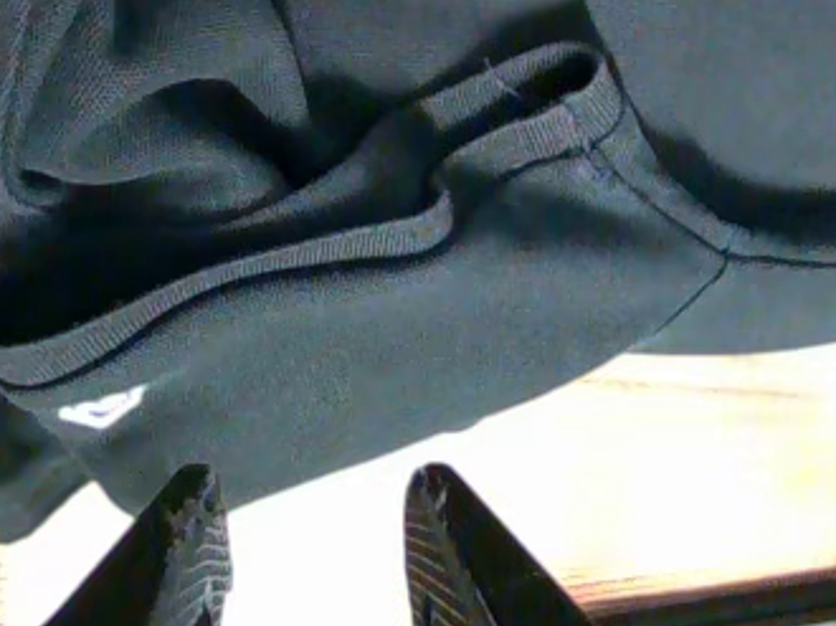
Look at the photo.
> If the small white logo at [95, 414] were moved to the opposite side of the gripper, would it then be to the right of the gripper from the camera's view? Format: JSON
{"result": "yes"}
> Which way, right or left, should a helper shove the small white logo at [95, 414], as seen by the camera, so the gap between it and the gripper shrinks? Format: JSON
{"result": "right"}
